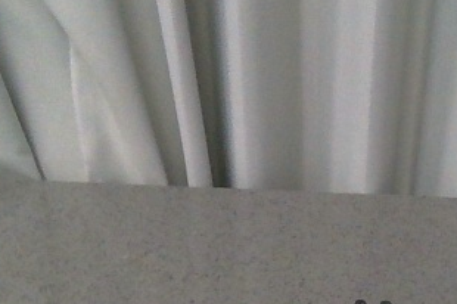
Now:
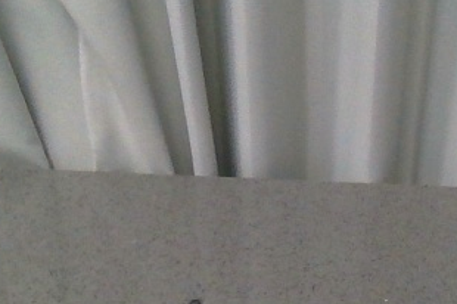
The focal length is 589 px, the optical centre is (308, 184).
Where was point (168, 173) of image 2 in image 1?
[162, 184]
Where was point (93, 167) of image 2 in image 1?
[85, 178]
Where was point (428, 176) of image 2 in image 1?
[426, 186]
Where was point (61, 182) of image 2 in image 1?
[52, 193]
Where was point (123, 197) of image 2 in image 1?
[115, 208]
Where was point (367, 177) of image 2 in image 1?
[365, 188]
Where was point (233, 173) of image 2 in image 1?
[228, 184]
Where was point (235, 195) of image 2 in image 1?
[229, 207]
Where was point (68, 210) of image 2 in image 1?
[59, 222]
